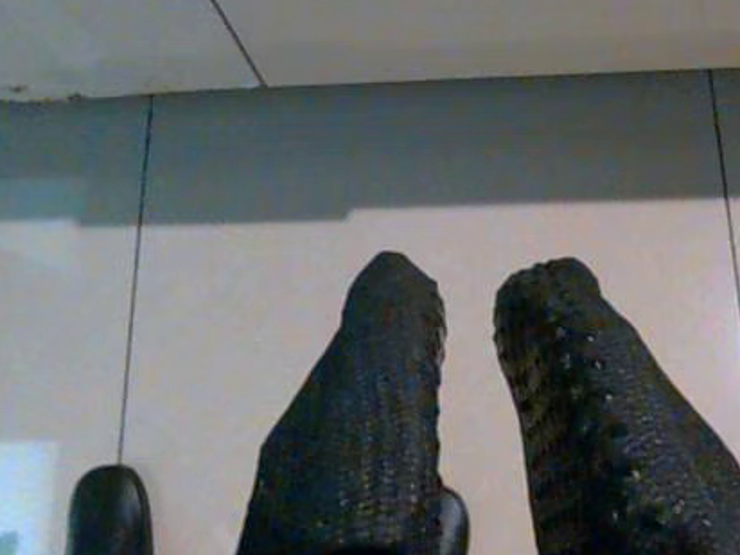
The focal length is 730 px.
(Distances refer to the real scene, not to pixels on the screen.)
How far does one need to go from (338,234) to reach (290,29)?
0.205m

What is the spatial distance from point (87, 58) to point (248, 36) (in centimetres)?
14.5

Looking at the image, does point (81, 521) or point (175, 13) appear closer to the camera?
point (175, 13)

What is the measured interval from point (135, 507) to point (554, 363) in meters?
0.650

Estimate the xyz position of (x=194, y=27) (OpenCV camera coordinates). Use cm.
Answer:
(-14.0, -20.2, 57.9)

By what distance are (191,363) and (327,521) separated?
66.1 cm

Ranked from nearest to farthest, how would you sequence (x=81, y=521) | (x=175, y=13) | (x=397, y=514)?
(x=397, y=514)
(x=175, y=13)
(x=81, y=521)

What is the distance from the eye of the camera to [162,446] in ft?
2.241

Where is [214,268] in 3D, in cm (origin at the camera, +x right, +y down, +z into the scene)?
(-15.0, -1.0, 71.5)

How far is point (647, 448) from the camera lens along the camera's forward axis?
0.063m

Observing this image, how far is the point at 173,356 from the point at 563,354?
66.2 cm

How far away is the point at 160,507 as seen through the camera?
671 mm

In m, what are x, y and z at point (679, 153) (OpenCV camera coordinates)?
(0.304, -0.122, 0.678)

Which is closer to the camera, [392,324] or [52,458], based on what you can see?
[392,324]

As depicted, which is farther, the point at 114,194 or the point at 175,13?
the point at 114,194

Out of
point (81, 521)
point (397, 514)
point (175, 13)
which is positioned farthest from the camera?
point (81, 521)

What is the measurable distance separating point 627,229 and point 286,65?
353 mm

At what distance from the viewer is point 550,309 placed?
81mm

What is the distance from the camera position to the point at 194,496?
2.193 ft

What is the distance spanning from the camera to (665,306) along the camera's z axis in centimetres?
65.5

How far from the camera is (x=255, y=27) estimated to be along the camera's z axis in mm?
578

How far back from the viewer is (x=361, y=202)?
27.91 inches

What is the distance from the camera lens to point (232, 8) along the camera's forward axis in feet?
1.805
